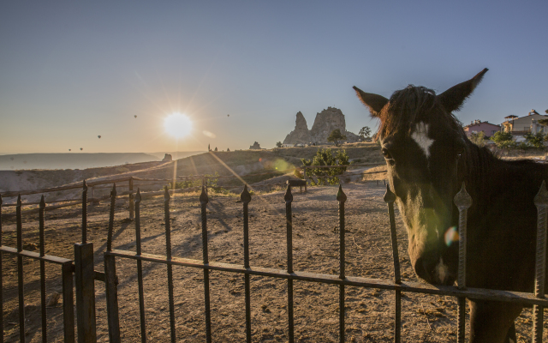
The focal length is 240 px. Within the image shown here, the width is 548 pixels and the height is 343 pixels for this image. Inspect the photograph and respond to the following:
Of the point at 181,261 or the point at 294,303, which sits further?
the point at 294,303

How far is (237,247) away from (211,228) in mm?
1818

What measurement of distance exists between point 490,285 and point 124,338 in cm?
334

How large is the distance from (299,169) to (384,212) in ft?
37.6

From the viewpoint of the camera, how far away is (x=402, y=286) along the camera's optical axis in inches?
47.8

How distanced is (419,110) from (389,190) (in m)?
0.74

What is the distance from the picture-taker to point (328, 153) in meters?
20.0

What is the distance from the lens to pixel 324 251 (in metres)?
4.51

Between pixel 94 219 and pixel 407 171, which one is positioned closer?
pixel 407 171

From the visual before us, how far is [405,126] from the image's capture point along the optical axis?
1.62 m

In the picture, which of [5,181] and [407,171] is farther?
[5,181]

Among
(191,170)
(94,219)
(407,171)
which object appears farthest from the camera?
(191,170)

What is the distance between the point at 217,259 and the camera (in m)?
4.26

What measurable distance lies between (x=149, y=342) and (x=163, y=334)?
142mm

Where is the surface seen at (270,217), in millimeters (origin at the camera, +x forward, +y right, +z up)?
(7449, -119, -1417)

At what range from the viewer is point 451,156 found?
4.93 feet

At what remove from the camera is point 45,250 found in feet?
16.1

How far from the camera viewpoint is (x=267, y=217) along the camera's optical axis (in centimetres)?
746

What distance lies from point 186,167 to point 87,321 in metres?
45.7

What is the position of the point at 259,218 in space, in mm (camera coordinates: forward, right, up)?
(7344, -431, -1423)

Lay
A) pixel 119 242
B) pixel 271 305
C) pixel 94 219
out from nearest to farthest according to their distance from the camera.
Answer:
pixel 271 305 < pixel 119 242 < pixel 94 219

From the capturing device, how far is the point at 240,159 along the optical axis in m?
50.7

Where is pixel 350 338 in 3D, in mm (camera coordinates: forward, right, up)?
(2363, 752, -1634)
